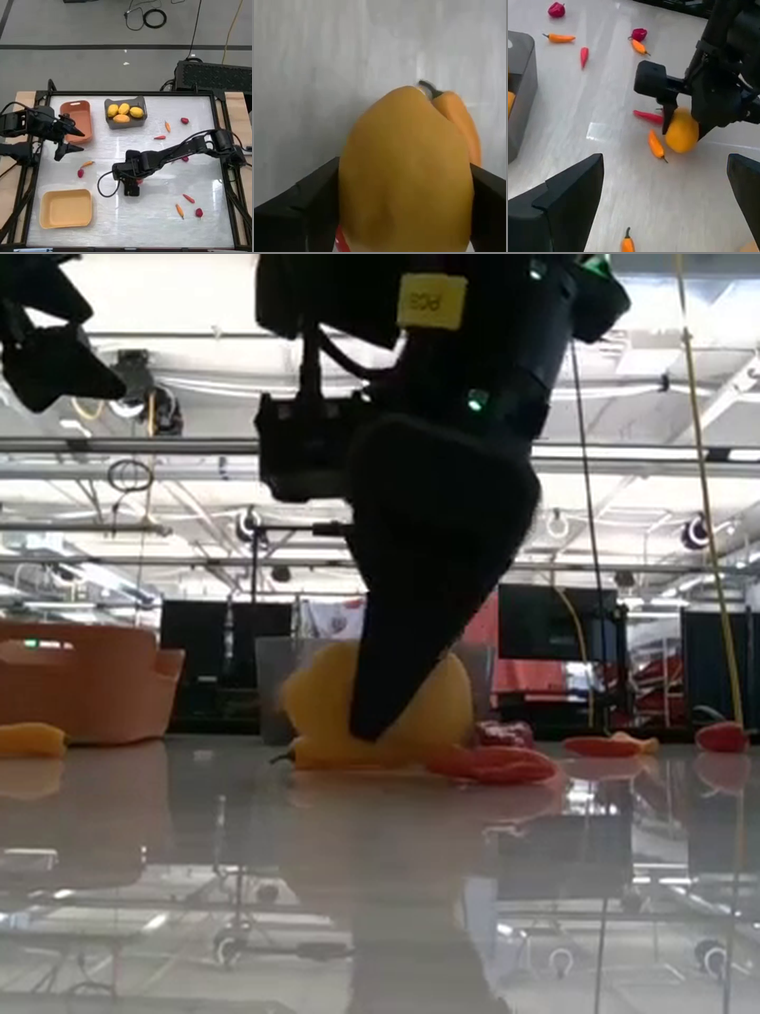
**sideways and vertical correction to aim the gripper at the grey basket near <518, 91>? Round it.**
left 0.18 m, up 0.00 m

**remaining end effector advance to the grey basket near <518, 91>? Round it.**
0.19 m

